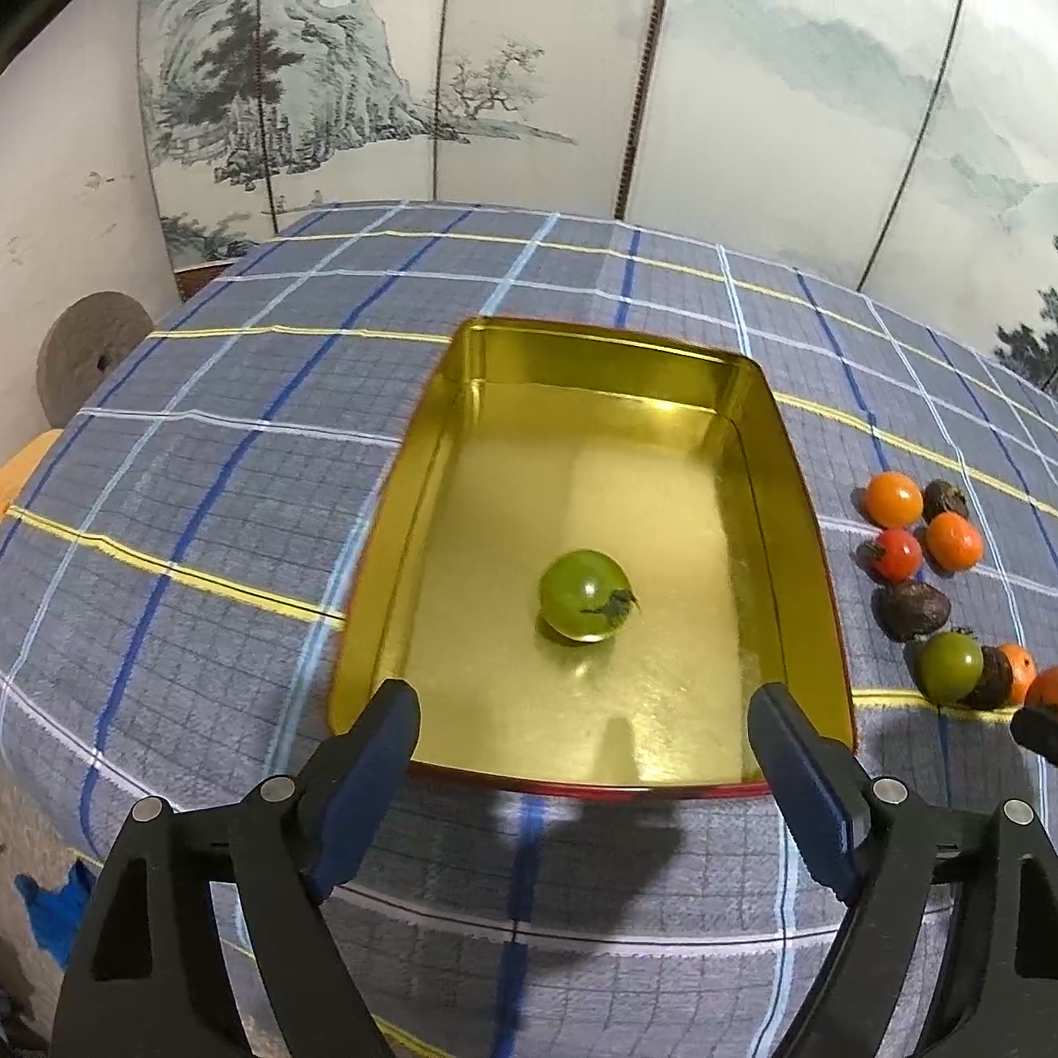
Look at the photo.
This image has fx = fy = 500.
Tell me if the green tomato seen at [586, 601] would slide into a 0.7 inches opening without touching the sides. (yes/no)
No.

Looking at this photo, is the green tomato seen at [586, 601] or the dark brown fruit seen at [911, 608] farther from where the picture was taken?
The dark brown fruit.

Looking at this photo, what's the depth of the red tomato seen at [894, 556]?
About 9 inches.

